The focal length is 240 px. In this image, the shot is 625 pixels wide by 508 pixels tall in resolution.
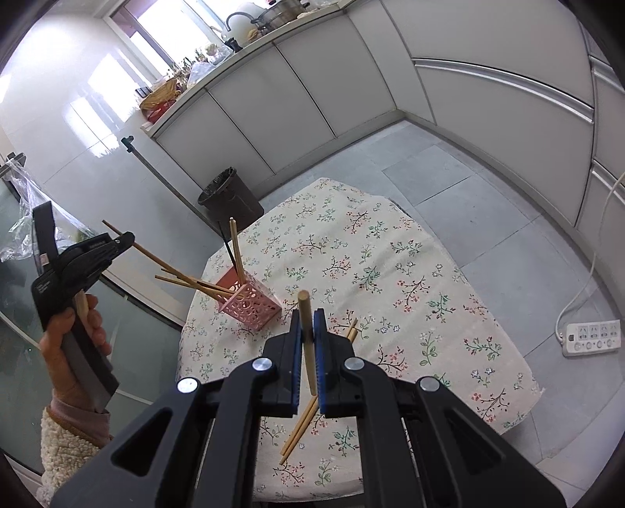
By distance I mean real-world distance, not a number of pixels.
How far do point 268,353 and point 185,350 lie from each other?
55.8cm

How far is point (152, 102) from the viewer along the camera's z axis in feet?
3.004

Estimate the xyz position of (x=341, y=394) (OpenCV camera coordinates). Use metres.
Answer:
(0.011, 0.045, 0.070)

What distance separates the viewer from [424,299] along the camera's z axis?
1.004 feet

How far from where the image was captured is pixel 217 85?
89.8 cm

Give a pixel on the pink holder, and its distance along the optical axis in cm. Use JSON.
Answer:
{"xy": [252, 304], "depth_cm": 40.8}

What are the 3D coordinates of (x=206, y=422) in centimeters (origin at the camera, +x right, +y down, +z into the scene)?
(-3.5, 5.7, 6.4)

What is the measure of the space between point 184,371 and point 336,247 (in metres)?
0.455

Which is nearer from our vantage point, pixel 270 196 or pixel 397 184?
pixel 397 184

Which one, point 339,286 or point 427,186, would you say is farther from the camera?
point 427,186

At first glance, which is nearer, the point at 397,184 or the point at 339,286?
the point at 339,286

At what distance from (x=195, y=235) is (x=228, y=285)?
0.757 meters

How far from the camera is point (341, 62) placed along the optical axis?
898 millimetres

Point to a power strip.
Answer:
(591, 336)

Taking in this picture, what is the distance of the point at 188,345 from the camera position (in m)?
0.529

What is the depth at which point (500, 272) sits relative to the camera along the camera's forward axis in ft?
1.558

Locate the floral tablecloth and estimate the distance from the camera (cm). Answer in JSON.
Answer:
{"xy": [391, 281], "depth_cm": 35.5}

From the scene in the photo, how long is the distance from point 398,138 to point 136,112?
1.465 meters

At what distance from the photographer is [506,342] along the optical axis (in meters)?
0.212

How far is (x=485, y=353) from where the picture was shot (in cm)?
21.6
